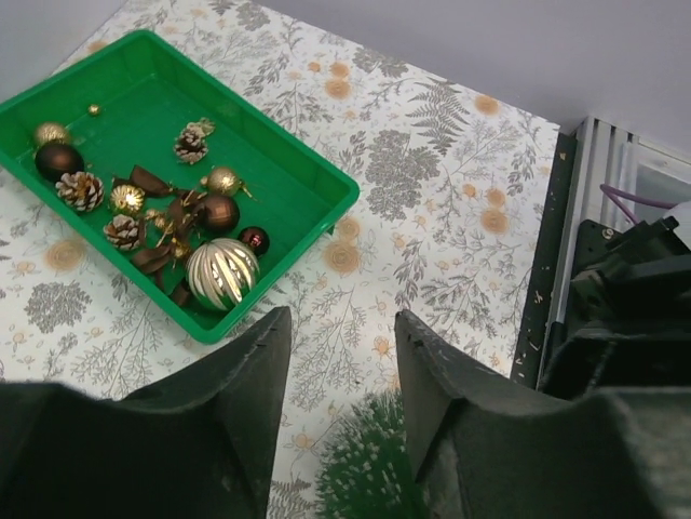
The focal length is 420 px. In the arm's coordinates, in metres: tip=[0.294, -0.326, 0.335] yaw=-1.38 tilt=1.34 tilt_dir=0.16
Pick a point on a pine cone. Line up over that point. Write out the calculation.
Pine cone: pixel (80, 189)
Where the gripper would land: (300, 423)
Error right in the image: about -0.260 m
Error up in the image: about 0.230 m
Image right, in the arm's axes = (cos(yaw), sin(yaw)) = (cos(-1.38), sin(-1.38)) = (0.190, -0.982)
Image up, in the arm's axes = (-sin(yaw), cos(yaw)) = (0.982, 0.190)
Move = error right * image right + error up * image up = -0.260 * (0.190, -0.982) + 0.230 * (0.982, 0.190) = (0.176, 0.299) m
Goal = tip + move = (0.294, -0.326) + (0.176, 0.299) = (0.470, -0.027) m
Length of the move = sqrt(0.176^2 + 0.299^2) = 0.347 m
Lined up to begin with (within 0.02 m)? 0.347 >= 0.02, so no
